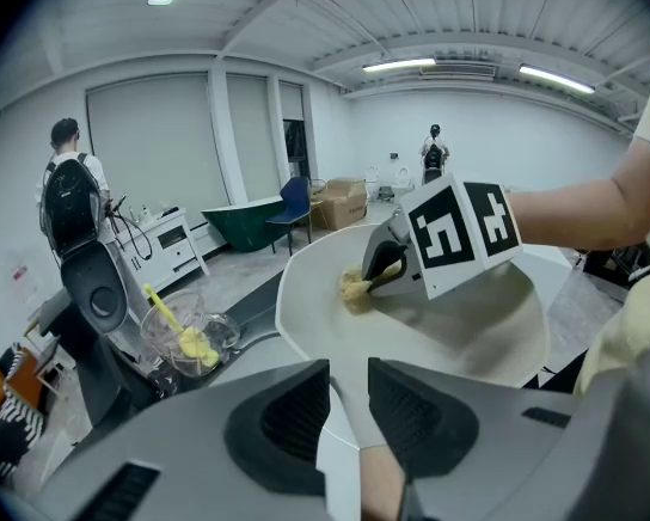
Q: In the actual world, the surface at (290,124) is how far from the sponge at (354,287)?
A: 13.6 feet
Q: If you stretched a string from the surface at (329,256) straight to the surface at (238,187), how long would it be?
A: 9.5 feet
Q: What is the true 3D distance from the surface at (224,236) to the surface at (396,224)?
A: 8.3 feet
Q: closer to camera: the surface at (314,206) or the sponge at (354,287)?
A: the sponge at (354,287)
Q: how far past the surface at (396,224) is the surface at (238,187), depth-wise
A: 7.9 feet
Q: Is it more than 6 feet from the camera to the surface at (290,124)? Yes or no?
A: yes
